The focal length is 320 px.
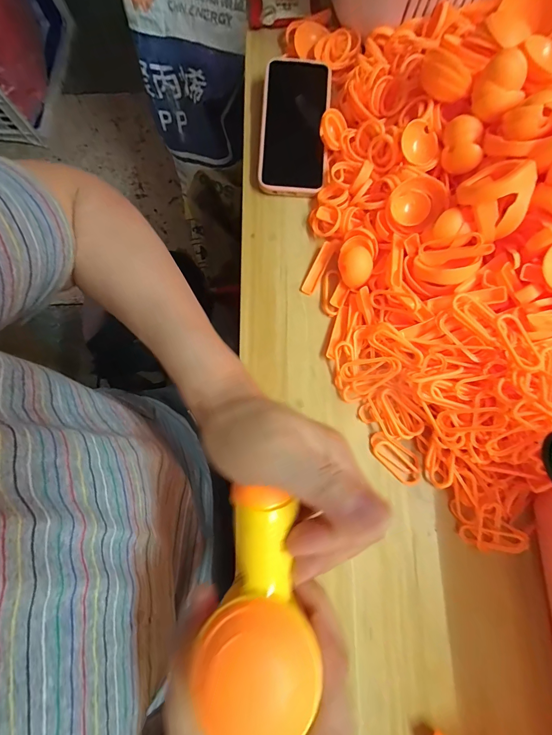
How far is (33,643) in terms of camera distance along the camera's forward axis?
16.6 cm

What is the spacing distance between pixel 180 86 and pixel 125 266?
77.9 centimetres

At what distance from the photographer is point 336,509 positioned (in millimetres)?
133

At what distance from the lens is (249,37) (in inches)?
16.88

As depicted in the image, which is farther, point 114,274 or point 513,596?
point 513,596

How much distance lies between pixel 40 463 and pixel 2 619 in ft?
0.240

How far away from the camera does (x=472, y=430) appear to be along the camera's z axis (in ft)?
0.930

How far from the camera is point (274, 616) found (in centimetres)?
14.5

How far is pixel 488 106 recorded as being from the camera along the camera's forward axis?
0.971 ft

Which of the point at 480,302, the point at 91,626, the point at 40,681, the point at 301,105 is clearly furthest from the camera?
the point at 301,105

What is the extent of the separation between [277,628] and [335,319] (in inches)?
10.95

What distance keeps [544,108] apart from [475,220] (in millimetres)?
94

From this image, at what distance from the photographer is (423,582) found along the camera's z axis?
30.7 cm

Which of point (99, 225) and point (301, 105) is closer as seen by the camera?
point (99, 225)

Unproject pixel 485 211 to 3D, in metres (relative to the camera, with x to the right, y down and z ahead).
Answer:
(0.184, -0.138, 0.281)

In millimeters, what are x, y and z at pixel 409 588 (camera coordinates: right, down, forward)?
(129, 212, 307)

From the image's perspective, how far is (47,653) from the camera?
0.169m

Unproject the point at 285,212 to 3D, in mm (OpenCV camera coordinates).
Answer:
(12, -185, 382)

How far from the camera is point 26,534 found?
161mm

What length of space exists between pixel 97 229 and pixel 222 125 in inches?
28.27

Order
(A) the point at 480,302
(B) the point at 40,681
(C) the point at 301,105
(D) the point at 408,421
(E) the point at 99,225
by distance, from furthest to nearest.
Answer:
(C) the point at 301,105, (D) the point at 408,421, (A) the point at 480,302, (E) the point at 99,225, (B) the point at 40,681

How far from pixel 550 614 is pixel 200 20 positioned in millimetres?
1073

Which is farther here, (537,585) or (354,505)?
(537,585)
